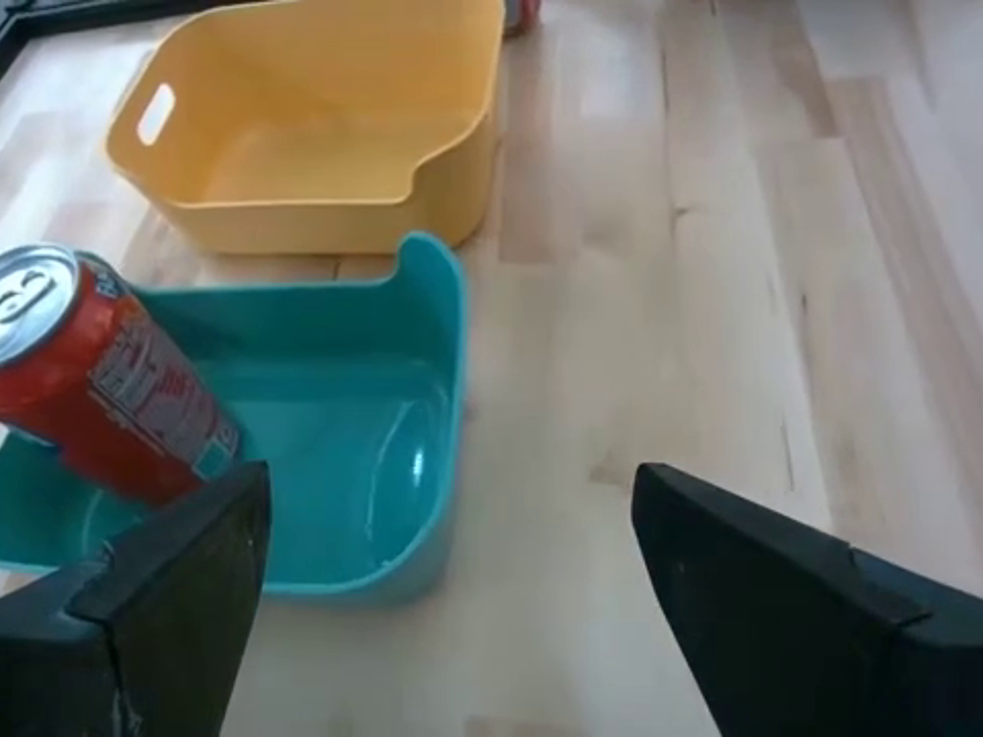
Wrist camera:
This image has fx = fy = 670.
Operator: I need to know whether the red can at (68, 365) is less than 25 cm from the hand's fingertips. (Y/N)
Robot: Y
